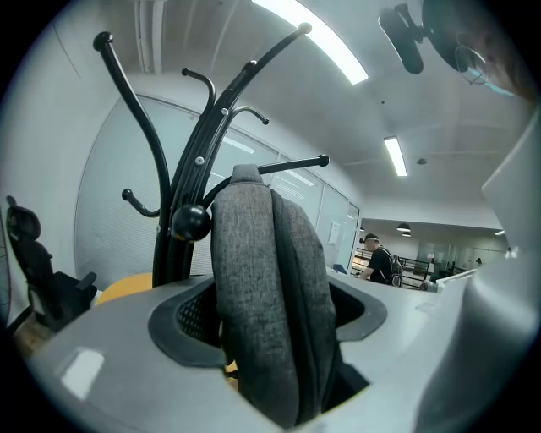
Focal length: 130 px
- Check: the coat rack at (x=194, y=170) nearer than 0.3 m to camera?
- Yes.
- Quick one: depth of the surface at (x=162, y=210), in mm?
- About 128 mm.
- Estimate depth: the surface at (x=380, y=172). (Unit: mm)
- About 2284 mm.
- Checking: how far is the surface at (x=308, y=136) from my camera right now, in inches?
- About 75.9 in.
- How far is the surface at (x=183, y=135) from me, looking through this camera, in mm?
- About 1030 mm.
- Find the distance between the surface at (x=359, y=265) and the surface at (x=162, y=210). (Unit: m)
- About 5.593 m.
